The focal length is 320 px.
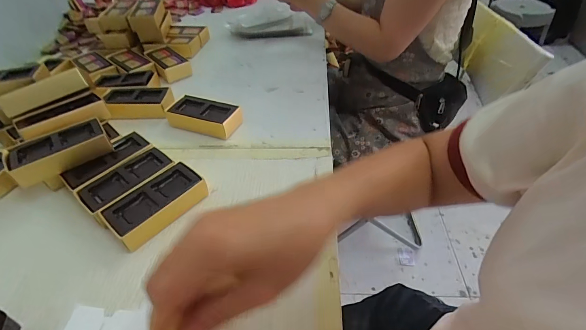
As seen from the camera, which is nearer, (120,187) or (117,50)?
(120,187)

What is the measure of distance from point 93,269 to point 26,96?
0.290 metres

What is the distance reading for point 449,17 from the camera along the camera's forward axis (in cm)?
64.8

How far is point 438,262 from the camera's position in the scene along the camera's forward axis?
3.645 ft

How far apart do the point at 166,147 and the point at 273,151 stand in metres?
0.171

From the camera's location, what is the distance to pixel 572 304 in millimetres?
174

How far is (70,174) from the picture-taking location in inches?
16.57

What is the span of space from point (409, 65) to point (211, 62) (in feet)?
1.487

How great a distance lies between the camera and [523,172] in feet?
0.797

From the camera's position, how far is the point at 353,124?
85.9 cm

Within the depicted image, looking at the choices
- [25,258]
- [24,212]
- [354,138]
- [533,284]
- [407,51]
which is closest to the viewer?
[533,284]

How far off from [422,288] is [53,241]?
1.067 meters

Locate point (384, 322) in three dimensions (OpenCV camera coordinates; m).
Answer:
(0.136, 0.234, 0.473)

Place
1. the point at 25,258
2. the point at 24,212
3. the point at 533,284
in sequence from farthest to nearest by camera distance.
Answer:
the point at 24,212, the point at 25,258, the point at 533,284

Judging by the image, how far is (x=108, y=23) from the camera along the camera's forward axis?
71.2 centimetres

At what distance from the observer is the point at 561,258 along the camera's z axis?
0.616 ft

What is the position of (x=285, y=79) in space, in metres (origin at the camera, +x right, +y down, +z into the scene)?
(-0.014, -0.168, 0.625)

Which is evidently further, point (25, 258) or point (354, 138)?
point (354, 138)

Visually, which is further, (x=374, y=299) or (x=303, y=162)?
(x=374, y=299)

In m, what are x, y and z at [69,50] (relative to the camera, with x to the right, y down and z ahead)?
(-0.553, -0.284, 0.788)

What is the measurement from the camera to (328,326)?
0.989 feet

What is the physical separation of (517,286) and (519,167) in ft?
0.299

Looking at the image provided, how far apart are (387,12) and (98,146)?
0.559m
